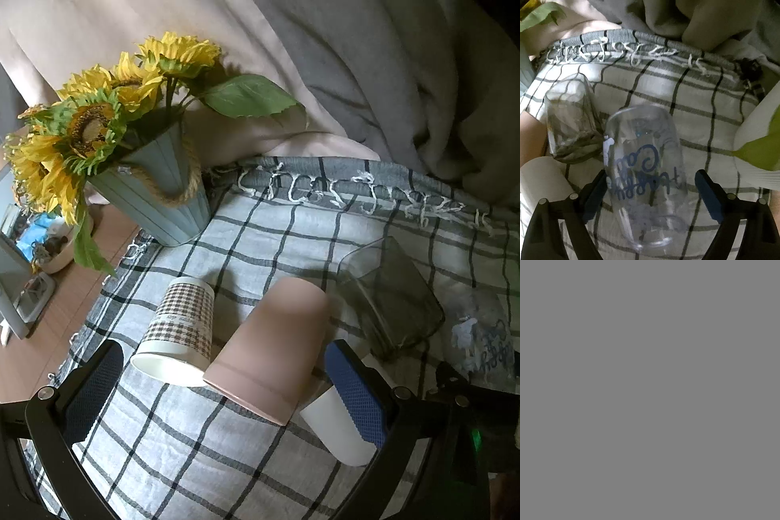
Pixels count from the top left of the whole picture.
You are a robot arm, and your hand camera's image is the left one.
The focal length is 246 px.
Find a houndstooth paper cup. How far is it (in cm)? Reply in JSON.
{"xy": [182, 324], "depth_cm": 20.3}
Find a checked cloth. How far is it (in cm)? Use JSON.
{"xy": [186, 452], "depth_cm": 18.3}
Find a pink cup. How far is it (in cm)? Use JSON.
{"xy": [271, 348], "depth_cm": 15.8}
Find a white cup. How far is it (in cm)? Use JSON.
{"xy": [339, 424], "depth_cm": 12.0}
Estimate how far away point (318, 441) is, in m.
0.156
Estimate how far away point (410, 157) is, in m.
0.208
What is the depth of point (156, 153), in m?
0.226
